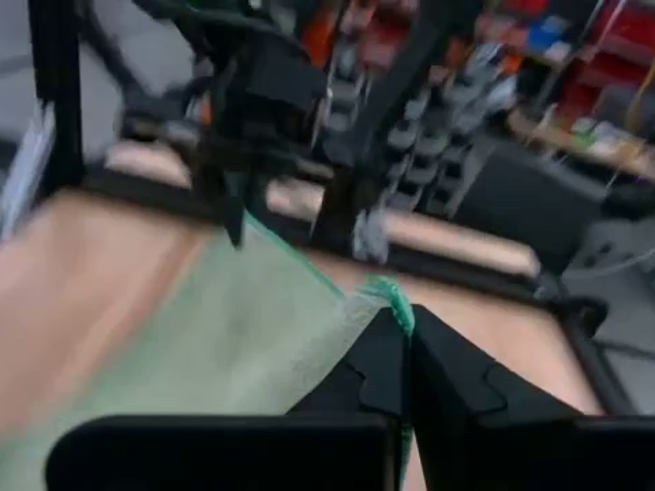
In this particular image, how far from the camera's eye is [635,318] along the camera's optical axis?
7.679 feet

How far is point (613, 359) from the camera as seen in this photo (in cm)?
200.5

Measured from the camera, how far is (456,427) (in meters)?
0.06

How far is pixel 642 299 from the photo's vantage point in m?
2.53

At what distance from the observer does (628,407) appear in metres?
0.51

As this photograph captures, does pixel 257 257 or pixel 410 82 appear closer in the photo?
pixel 257 257

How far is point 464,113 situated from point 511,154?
12.76 inches

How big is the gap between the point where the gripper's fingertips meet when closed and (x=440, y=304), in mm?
525

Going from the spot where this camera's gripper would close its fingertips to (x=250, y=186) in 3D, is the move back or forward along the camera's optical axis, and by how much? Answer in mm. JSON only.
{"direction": "forward", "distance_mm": 240}

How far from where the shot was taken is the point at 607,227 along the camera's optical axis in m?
2.83

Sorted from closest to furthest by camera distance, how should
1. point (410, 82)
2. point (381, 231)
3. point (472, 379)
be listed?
point (472, 379), point (410, 82), point (381, 231)

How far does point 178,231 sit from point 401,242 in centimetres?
32.8

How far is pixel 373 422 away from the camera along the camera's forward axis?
0.04m

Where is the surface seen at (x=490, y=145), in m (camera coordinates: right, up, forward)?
(0.831, 0.510, 2.204)

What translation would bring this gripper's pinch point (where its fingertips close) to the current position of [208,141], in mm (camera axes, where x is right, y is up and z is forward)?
(-103, 94, 218)

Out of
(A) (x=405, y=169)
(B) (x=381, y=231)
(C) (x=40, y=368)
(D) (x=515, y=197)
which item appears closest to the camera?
(C) (x=40, y=368)

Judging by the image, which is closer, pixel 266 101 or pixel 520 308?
pixel 266 101

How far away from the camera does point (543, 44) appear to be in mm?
3484

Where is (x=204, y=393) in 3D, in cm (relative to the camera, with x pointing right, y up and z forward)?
(-10.1, -12.2, 37.1)

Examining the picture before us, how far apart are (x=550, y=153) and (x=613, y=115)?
0.84 metres

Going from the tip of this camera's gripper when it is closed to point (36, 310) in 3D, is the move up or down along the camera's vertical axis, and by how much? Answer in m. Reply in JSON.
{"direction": "down", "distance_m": 0.043}

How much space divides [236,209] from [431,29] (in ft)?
1.13

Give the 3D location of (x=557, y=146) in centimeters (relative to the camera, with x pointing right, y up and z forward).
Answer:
(112.2, 48.2, 208.6)

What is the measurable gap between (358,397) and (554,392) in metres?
0.56

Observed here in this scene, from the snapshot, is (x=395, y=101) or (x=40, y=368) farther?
(x=395, y=101)

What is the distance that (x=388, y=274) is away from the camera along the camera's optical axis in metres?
0.63

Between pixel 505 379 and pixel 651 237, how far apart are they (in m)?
3.43
